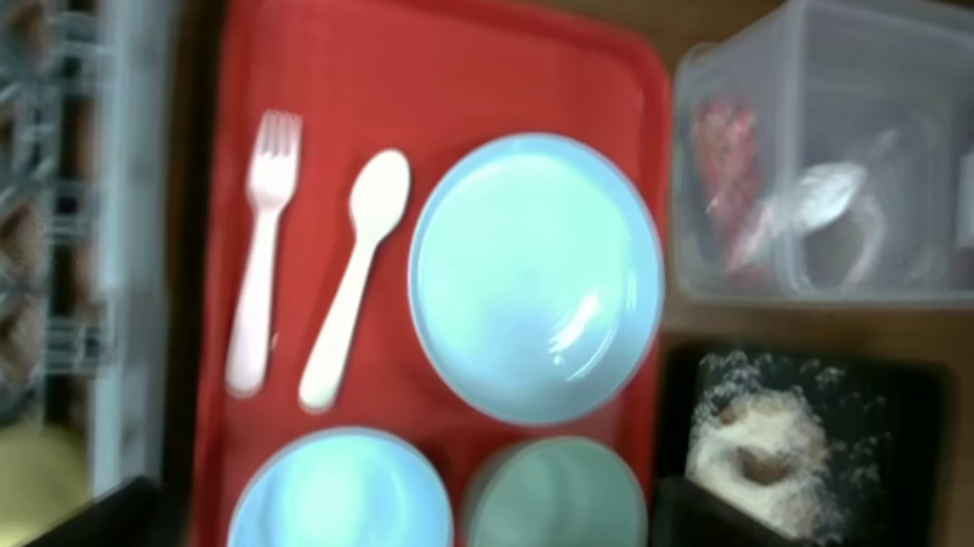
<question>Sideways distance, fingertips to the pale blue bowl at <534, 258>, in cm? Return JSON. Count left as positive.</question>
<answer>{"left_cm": -7.8}</answer>
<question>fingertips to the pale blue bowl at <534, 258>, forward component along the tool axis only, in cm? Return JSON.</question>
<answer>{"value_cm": 28.3}</answer>
